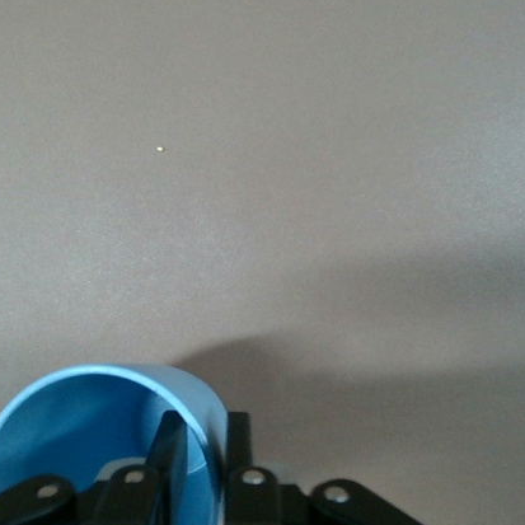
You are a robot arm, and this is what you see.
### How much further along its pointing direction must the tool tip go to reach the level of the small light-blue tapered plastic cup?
3.0 cm

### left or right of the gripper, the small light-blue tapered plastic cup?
left

